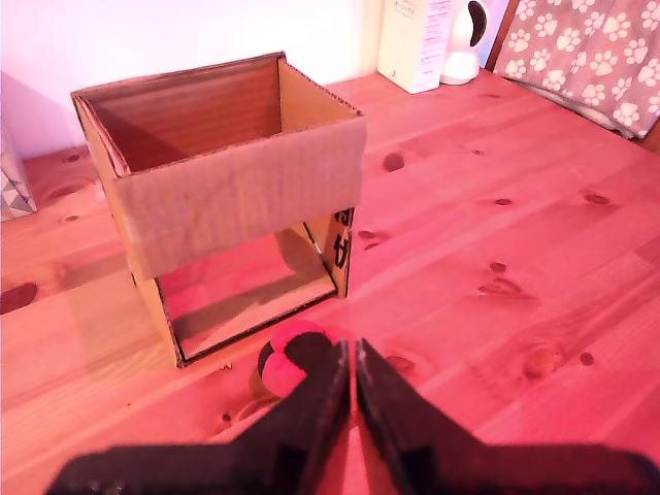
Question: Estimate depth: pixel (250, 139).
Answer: 15in.

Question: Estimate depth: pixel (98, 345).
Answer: 14in.

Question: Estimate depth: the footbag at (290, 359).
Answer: 12in.

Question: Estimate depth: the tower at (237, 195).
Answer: 11in.

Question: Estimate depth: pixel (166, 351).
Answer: 14in.

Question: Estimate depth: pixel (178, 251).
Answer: 11in.

